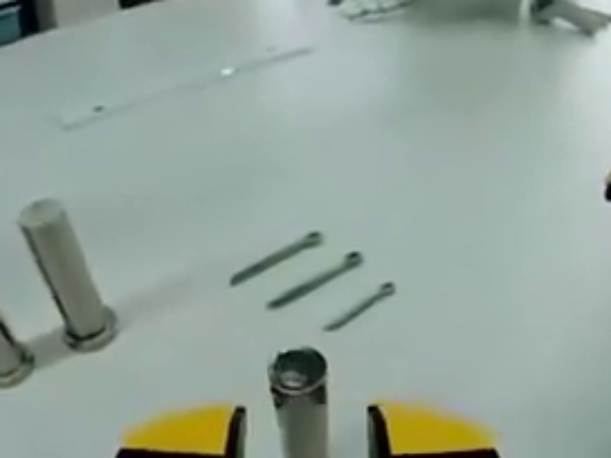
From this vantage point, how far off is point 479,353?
The camera is 18.2 cm from point 479,353.
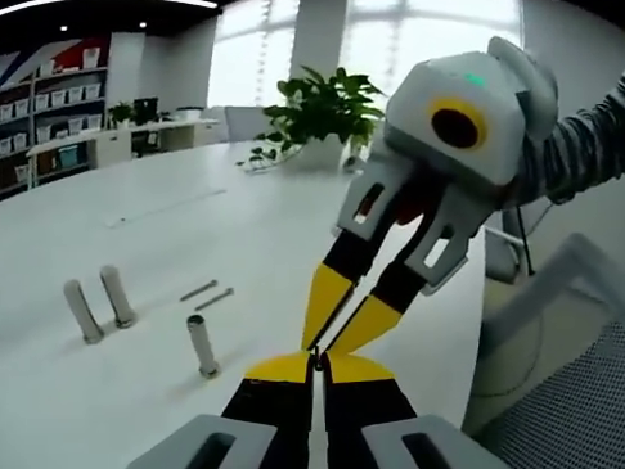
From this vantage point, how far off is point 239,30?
The camera is 309.6 cm from point 239,30.
